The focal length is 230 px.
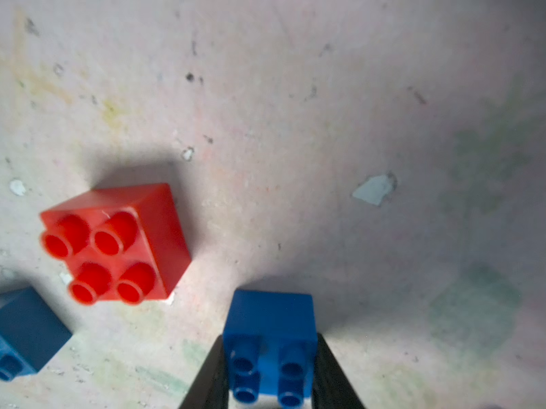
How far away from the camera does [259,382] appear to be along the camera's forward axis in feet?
0.27

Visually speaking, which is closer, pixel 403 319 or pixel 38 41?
pixel 38 41

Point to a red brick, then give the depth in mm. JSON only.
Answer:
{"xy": [117, 243], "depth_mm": 67}

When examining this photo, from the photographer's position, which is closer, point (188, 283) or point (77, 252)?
point (77, 252)

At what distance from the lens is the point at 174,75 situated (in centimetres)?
6.7

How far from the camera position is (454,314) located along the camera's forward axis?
0.09 metres

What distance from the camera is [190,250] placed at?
0.293ft

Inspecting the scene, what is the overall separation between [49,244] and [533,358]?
179 millimetres

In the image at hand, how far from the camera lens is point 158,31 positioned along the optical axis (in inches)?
2.50

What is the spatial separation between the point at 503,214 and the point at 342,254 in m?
0.05

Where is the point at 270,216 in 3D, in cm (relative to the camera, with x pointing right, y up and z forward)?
(-0.1, -0.4, 8.1)

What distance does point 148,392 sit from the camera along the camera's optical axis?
0.422ft

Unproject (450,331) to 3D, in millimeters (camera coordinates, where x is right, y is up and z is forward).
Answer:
(70, -47, 93)

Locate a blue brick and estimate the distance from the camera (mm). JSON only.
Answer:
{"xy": [270, 322], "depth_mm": 80}

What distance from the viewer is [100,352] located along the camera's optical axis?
11.9cm

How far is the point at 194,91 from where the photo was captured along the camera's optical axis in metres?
0.07

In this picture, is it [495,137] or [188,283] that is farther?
[188,283]
